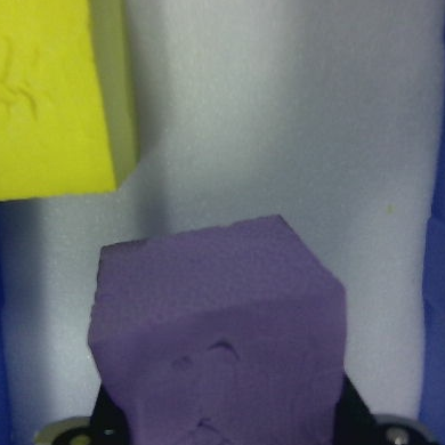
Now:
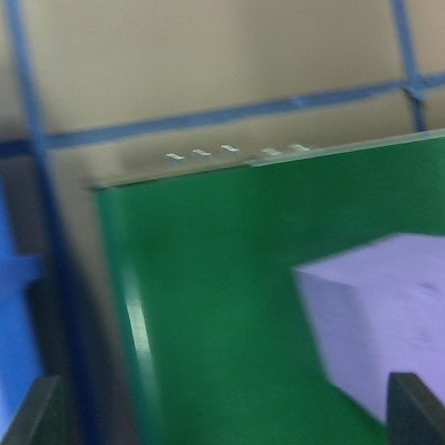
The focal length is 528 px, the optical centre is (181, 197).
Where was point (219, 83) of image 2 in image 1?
out of view
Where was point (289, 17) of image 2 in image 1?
out of view
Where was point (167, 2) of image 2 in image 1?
out of view
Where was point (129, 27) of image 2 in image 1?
out of view
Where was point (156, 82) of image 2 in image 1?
out of view
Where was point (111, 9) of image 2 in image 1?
out of view
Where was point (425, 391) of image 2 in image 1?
on the gripper
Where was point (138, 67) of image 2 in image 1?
out of view
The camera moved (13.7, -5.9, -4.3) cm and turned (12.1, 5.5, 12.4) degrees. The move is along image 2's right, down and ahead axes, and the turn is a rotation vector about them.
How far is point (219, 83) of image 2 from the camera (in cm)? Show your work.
Same point in image 1: out of view, so can't triangulate
Depth ~ 34.3 cm
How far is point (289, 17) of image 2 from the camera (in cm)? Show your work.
Same point in image 1: out of view, so can't triangulate
Depth ~ 34.8 cm
